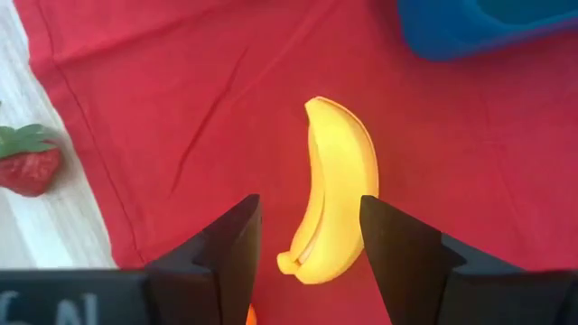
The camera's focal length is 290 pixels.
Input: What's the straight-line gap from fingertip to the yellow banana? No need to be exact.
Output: Approx. 31 mm.
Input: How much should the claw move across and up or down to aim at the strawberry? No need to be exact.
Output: 144 mm left, then 4 mm up.
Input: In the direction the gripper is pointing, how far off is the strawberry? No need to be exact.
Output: Approx. 42 mm.
